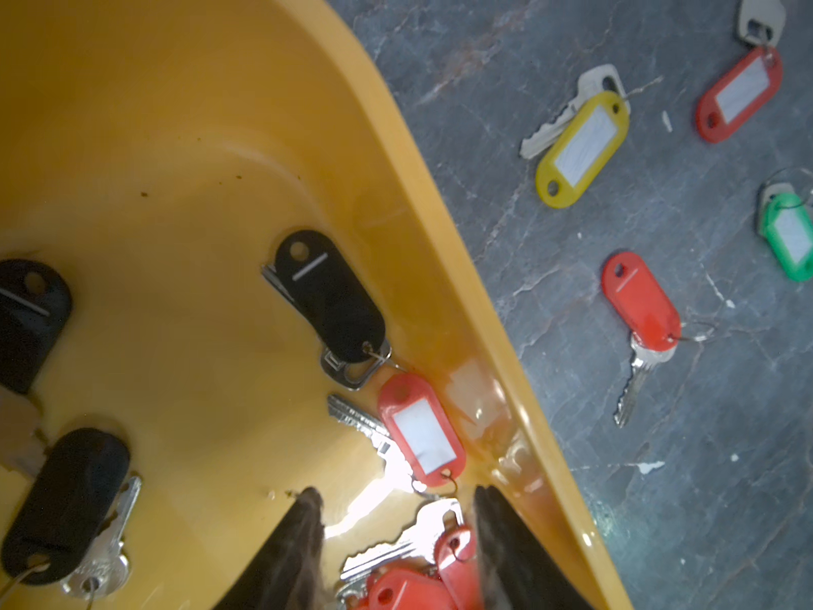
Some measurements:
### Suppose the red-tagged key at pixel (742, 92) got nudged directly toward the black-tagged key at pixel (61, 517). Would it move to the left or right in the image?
left

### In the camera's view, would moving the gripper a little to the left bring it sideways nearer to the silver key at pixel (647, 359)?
no

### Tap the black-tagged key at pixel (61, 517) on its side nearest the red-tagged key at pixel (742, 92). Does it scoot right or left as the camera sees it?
left

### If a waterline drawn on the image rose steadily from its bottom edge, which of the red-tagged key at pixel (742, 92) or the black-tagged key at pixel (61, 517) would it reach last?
the red-tagged key

